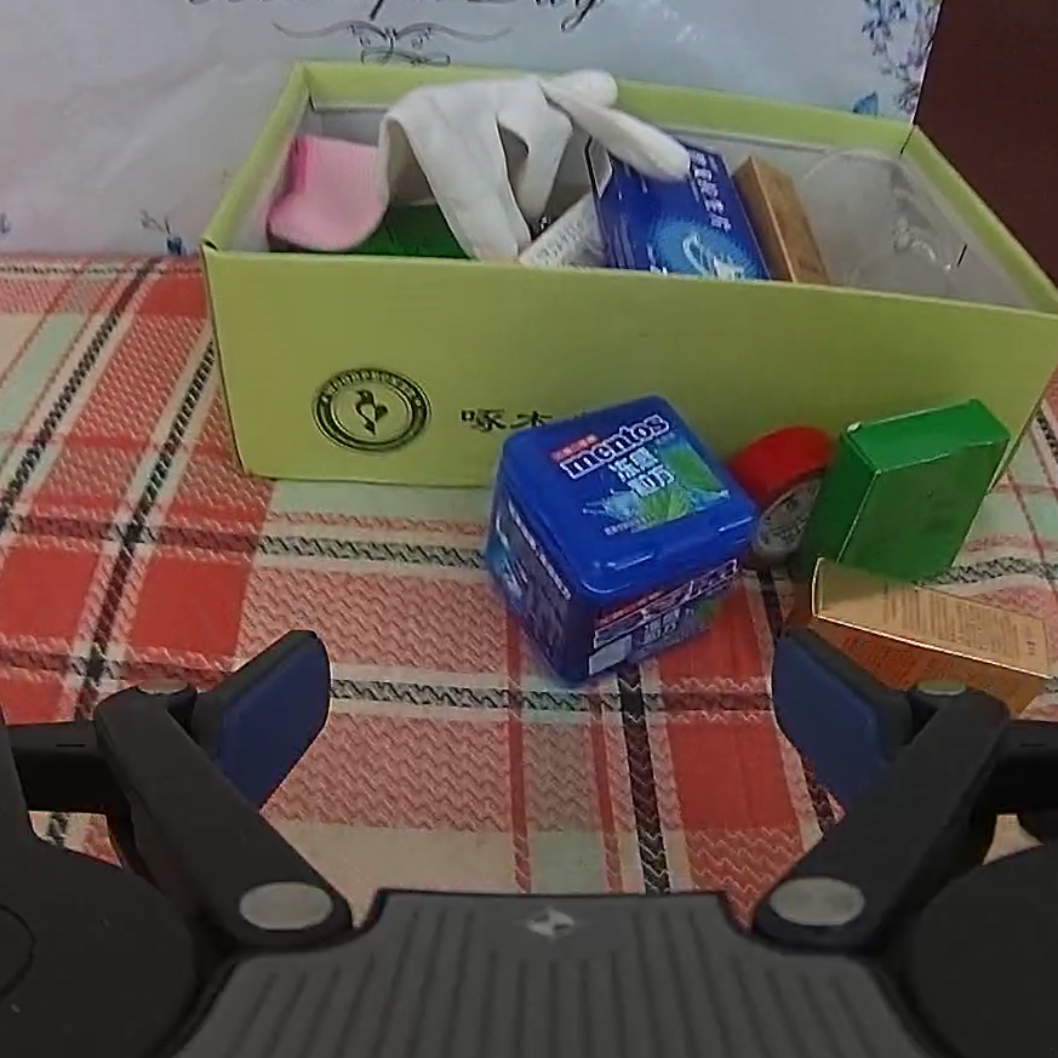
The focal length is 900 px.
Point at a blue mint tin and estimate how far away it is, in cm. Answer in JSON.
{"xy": [618, 531], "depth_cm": 21.8}
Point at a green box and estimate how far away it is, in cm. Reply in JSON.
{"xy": [908, 481], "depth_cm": 24.9}
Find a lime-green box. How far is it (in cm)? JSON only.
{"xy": [362, 366], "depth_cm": 25.9}
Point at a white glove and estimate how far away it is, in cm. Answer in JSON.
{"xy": [442, 131], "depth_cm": 27.1}
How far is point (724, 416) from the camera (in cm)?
27.8
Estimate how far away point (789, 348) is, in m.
0.261
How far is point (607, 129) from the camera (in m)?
0.306
